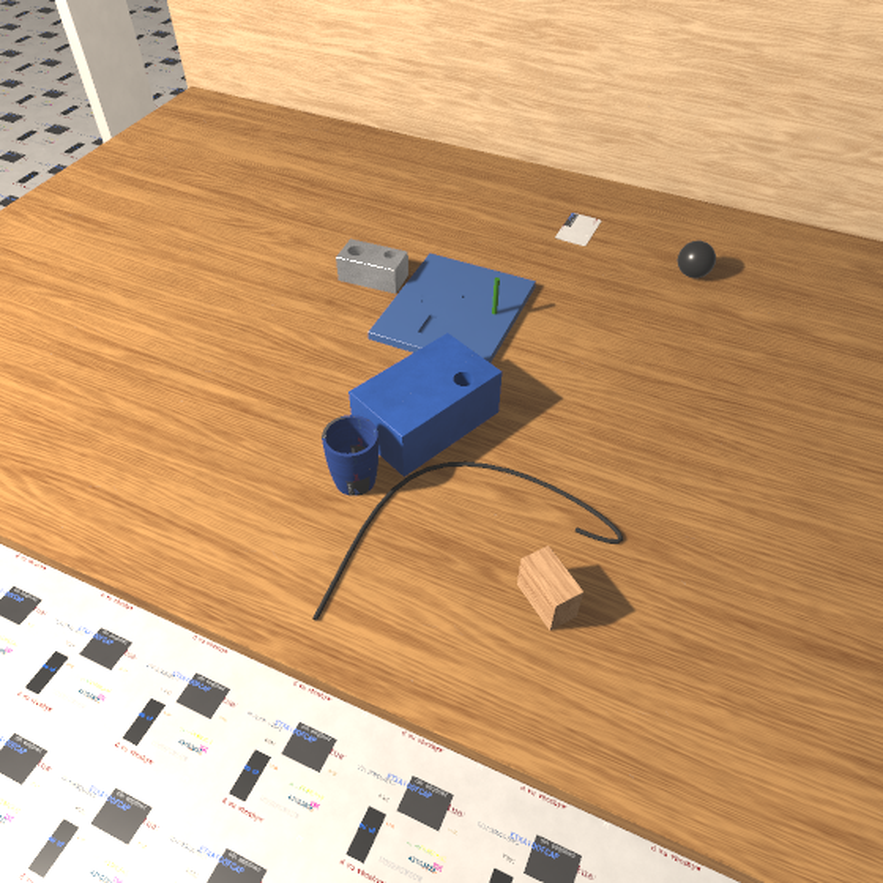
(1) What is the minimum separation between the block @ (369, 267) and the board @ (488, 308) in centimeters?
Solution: 1.1
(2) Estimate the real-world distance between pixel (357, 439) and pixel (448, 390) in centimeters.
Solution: 12.5
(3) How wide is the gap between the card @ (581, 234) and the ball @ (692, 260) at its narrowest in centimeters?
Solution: 15.0
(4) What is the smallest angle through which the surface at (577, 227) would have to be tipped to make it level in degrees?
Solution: 0
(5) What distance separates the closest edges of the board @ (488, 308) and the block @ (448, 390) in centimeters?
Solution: 1.9
